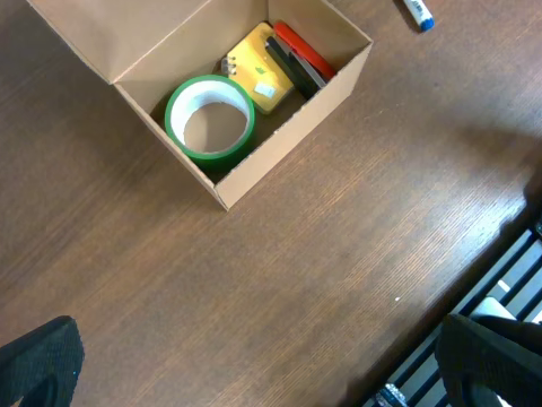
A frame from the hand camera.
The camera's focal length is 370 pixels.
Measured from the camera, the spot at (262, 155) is 331 millimeters away.
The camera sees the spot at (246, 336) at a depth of 374 millimeters.
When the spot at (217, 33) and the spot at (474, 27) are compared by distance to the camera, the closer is the spot at (217, 33).
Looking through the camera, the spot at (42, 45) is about 435 millimeters away.
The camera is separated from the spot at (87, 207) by 399 millimeters.
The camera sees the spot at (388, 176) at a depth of 403 millimeters.
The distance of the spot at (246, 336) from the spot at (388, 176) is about 227 millimeters.
